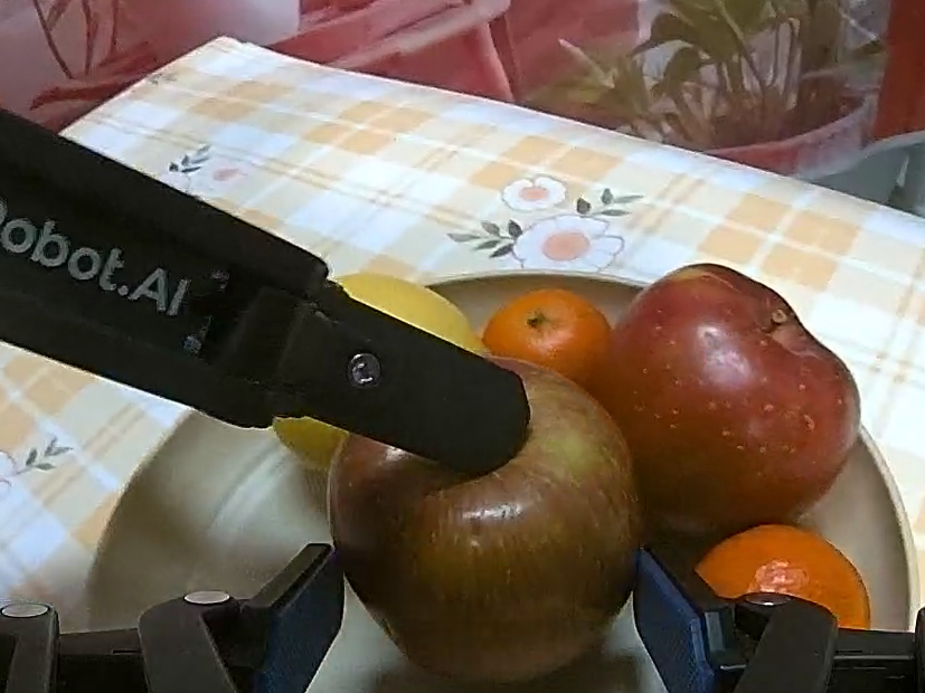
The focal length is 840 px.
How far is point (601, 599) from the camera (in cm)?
12.8
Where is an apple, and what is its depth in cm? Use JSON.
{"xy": [505, 572], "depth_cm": 12.1}
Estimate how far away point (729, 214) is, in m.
0.31
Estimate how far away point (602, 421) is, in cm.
13.8
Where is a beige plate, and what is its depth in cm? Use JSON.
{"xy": [219, 508], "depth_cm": 22.4}
